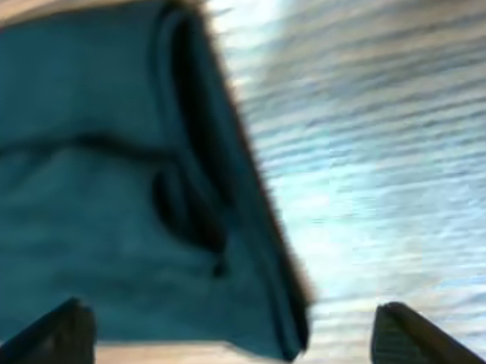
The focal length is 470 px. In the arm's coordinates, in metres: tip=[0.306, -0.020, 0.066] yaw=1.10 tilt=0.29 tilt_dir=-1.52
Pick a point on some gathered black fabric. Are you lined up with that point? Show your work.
Gathered black fabric: at (15, 171)
Where the gripper would land: (291, 136)
Error right in the image ≈ -0.114 m
Error up in the image ≈ -0.032 m
Image right, in the arm's axes = (cos(yaw), sin(yaw)) = (cos(1.10), sin(1.10)) = (0.454, 0.891)
Image up, in the arm's axes = (-sin(yaw), cos(yaw)) = (-0.891, 0.454)
Move = error right * image right + error up * image up = -0.114 * (0.454, 0.891) + (-0.032) * (-0.891, 0.454) = (-0.023, -0.116) m
New position = tip + move = (0.306, -0.020) + (-0.023, -0.116) = (0.283, -0.136) m
Distance to move = sqrt((-0.023)^2 + (-0.116)^2) = 0.118 m
Lined up (within 0.02 m)? 0.118 >= 0.02, so no
